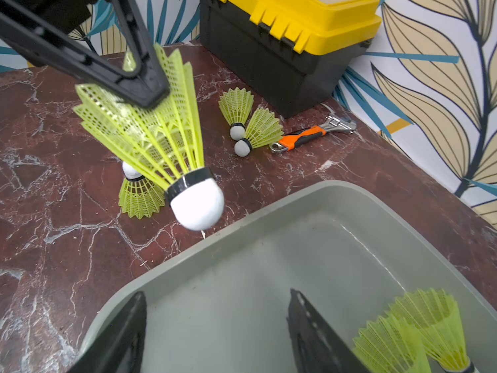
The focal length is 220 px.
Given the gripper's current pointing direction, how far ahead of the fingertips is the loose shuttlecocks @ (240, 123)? 12.6 inches
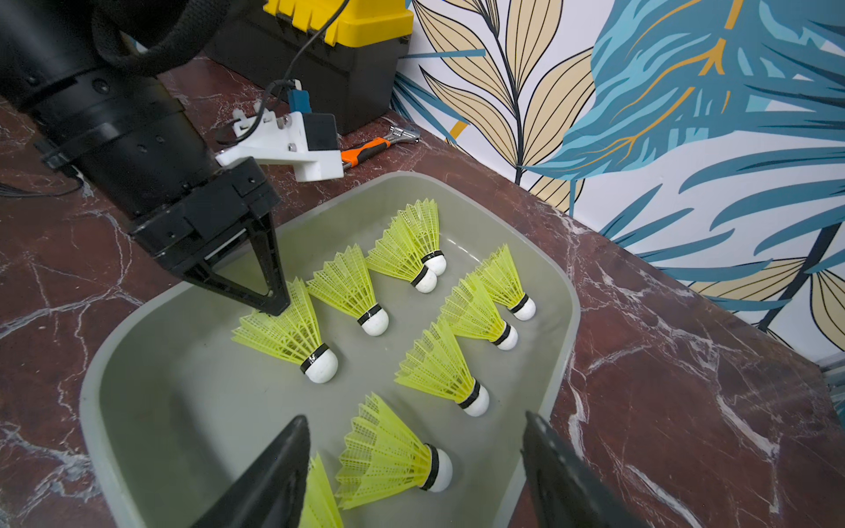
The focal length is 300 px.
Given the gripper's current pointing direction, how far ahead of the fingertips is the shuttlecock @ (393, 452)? 2.3 inches
